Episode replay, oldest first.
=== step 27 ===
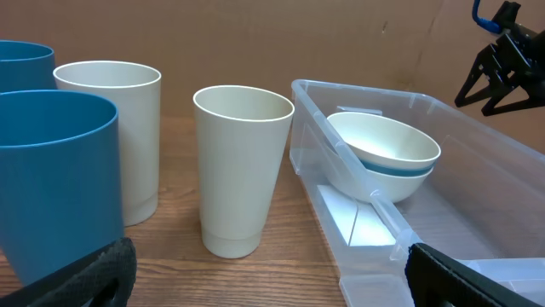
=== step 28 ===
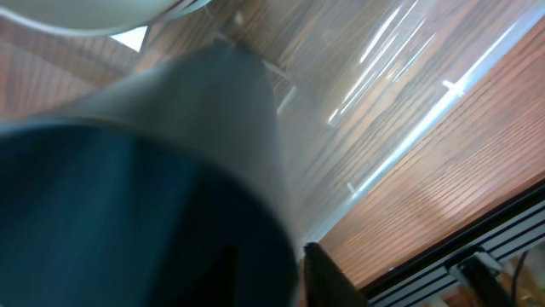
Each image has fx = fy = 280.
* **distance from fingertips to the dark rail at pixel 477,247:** 31.8cm
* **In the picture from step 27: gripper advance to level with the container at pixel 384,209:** 9.0cm
